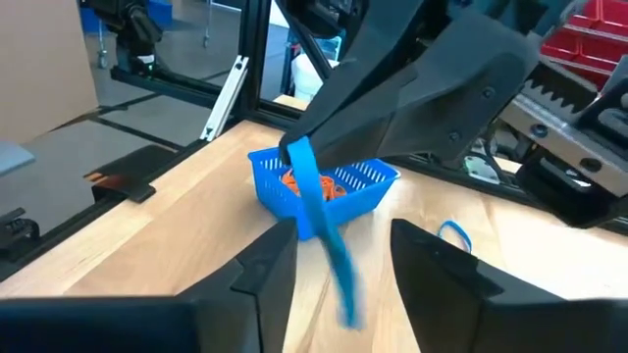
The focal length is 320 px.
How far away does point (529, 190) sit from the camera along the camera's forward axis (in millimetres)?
138

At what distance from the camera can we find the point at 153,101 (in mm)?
2315

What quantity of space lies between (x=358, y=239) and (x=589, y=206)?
24.5cm

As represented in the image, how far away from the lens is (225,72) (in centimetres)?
283.5

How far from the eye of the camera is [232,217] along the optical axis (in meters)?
0.346

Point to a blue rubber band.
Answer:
(321, 213)

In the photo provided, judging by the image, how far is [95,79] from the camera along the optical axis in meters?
2.380

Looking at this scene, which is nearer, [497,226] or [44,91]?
[497,226]

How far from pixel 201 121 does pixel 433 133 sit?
2280mm

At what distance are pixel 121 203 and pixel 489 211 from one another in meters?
0.484

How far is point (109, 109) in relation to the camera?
210.4 cm

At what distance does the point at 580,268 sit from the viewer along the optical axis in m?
0.397

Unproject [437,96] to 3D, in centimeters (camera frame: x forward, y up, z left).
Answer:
(10.5, 2.7, -4.0)

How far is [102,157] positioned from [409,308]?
192.4cm

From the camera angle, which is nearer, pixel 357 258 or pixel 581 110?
pixel 581 110

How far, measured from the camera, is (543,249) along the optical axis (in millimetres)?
417

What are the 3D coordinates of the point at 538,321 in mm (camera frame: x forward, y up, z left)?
(46, -21, -33)

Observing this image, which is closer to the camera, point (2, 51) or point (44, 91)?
point (2, 51)
